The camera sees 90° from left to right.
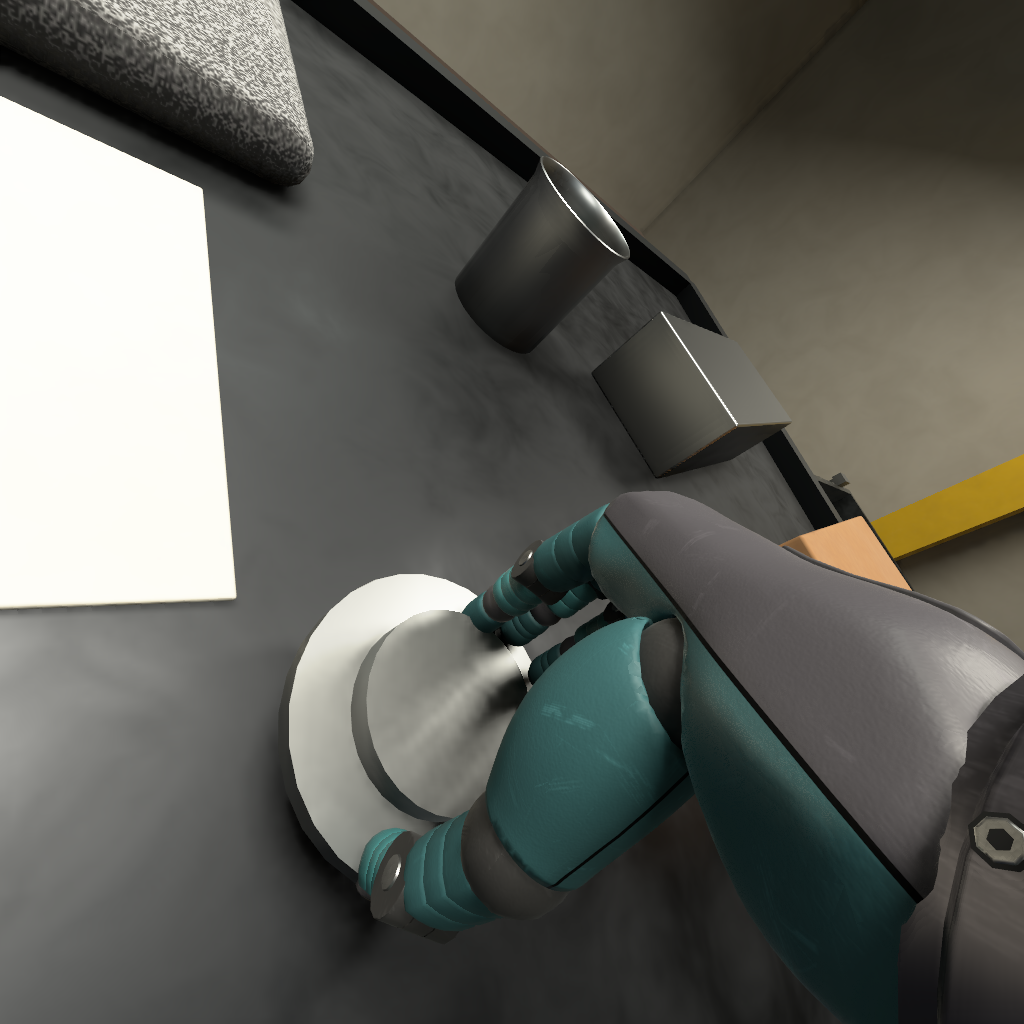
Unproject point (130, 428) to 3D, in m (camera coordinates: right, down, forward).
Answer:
(-0.142, -0.031, 0.189)

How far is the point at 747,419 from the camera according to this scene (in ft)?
1.563

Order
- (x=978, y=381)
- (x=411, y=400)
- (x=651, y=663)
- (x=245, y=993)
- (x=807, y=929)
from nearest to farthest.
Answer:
(x=807, y=929), (x=651, y=663), (x=245, y=993), (x=411, y=400), (x=978, y=381)

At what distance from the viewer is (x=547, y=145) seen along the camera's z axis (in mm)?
4940

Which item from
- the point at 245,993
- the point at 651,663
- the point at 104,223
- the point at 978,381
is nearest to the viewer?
the point at 651,663

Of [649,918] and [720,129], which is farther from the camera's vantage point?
[720,129]

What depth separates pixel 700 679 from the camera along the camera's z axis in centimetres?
6.8

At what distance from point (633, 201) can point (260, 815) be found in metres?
6.847

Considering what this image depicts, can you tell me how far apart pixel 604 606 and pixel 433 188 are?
431 mm

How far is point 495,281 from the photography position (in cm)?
39.2

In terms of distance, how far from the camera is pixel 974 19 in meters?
4.083

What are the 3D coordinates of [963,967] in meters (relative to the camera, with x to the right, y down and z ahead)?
(0.033, 0.033, 0.037)

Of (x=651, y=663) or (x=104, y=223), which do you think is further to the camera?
(x=104, y=223)

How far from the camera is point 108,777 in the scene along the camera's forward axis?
141mm

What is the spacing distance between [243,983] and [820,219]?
6.222m

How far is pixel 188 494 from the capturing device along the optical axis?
0.191 meters

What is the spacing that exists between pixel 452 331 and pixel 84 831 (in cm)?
33.9

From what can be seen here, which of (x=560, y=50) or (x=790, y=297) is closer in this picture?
(x=560, y=50)

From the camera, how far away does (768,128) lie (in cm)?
519.5

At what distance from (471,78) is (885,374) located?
4.301 metres

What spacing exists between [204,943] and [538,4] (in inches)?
220.44

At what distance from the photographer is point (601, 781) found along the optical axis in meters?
0.077

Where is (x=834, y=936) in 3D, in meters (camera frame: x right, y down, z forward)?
(0.031, 0.040, 0.048)
